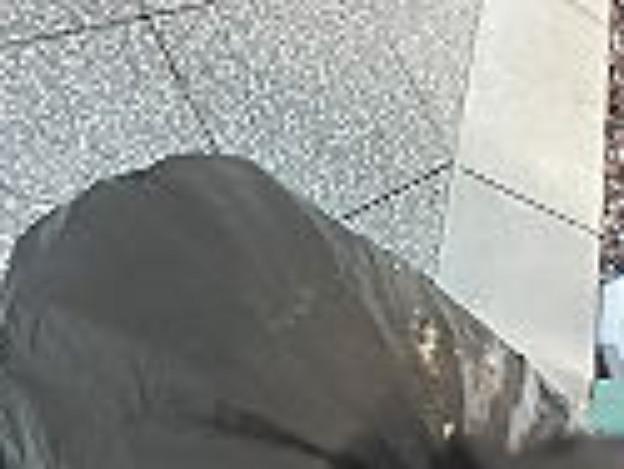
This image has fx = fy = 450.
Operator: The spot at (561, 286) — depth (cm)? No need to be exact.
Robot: 124
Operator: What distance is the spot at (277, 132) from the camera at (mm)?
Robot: 998
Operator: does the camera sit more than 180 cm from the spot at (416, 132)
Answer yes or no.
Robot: No
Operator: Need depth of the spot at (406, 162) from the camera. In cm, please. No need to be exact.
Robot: 112
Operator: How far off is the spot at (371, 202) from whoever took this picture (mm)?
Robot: 1058
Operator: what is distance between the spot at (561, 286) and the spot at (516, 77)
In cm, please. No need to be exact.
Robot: 63
